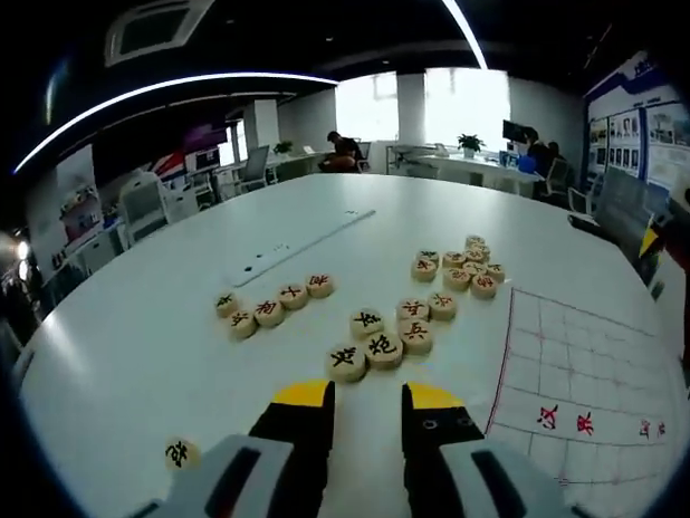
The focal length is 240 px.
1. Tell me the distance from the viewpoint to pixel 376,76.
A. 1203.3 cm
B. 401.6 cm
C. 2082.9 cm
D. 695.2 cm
B.
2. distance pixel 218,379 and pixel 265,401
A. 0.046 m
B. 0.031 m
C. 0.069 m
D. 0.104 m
A.
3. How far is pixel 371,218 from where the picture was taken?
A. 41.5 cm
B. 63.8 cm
A.
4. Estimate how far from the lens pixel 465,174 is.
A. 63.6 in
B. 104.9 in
B.
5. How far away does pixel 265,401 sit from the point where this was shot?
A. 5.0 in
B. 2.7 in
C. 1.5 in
A.
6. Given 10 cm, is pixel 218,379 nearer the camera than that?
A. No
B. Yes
A.
